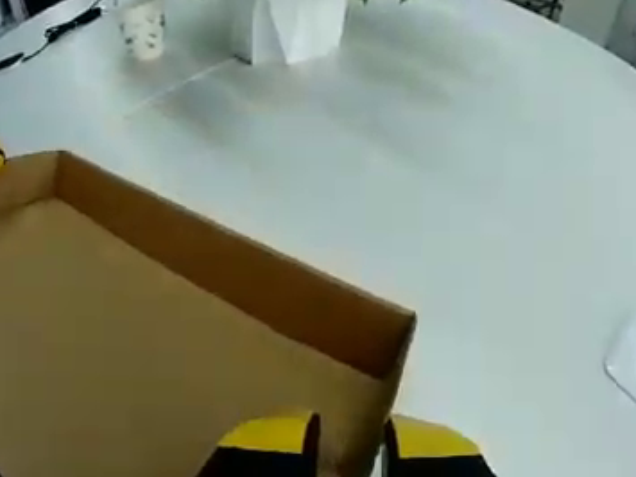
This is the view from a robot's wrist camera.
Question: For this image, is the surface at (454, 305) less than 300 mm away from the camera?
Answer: Yes.

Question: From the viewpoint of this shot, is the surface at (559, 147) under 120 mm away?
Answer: No.

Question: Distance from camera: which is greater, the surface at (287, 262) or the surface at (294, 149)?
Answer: The surface at (294, 149).

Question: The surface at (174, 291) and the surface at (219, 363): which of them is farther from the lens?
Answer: The surface at (174, 291).

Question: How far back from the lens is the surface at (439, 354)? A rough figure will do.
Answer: 190 mm.

